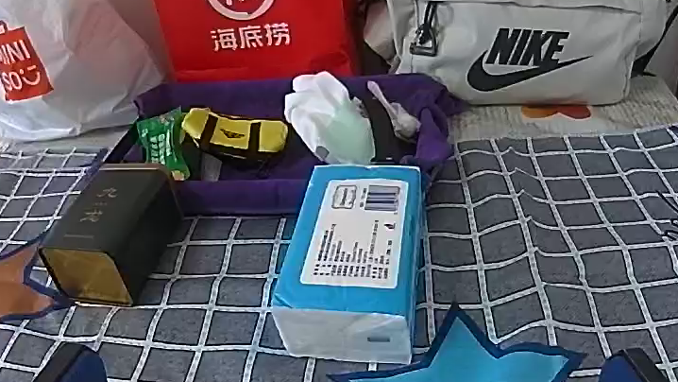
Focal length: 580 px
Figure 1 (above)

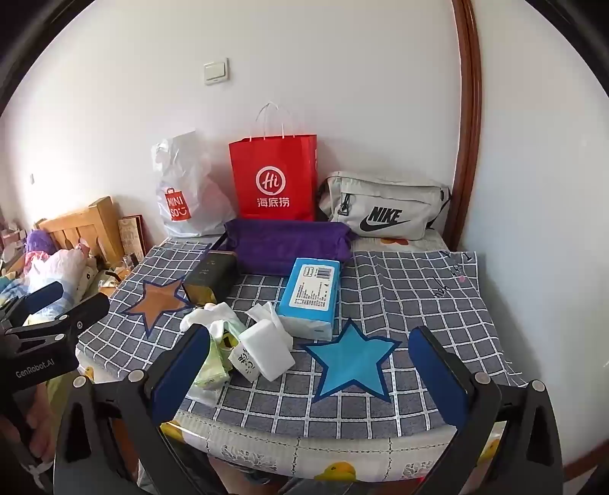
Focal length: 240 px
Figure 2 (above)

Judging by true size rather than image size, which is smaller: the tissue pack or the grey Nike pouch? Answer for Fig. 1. The tissue pack.
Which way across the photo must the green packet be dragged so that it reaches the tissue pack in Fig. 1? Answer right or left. Right.
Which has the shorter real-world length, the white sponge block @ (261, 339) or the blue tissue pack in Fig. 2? The white sponge block.
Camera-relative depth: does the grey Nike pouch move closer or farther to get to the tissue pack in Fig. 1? Closer.
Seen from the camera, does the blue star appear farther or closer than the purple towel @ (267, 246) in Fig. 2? Closer.
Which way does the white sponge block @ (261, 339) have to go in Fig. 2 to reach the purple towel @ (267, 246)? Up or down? Up.
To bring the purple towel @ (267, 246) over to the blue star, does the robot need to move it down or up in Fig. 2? Down.
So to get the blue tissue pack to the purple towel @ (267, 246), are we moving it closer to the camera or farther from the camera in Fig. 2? Farther.
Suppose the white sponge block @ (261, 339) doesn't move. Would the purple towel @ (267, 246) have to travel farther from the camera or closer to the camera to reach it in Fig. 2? Closer.
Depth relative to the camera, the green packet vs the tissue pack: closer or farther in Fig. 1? Farther.
